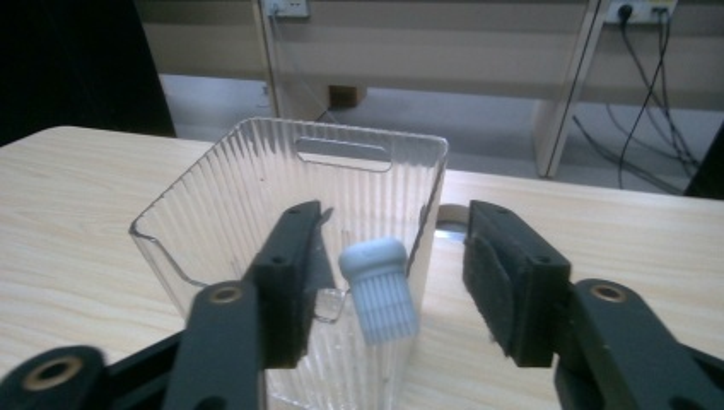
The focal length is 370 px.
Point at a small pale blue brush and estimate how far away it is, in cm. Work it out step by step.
Location: (373, 260)
Opposite edges: (368, 241), (391, 339)
Size in pixels = sqrt((391 - 368)^2 + (339 - 241)^2) = 101 px
Actual size: about 1.6 cm
Depth = focal length * actual size / size in pixels = 370 * 1.6 / 101 = 5.9 cm
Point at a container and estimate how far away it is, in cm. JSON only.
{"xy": [282, 163], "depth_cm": 20.7}
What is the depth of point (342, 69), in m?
1.47
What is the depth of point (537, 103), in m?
1.78
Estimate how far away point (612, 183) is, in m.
1.43
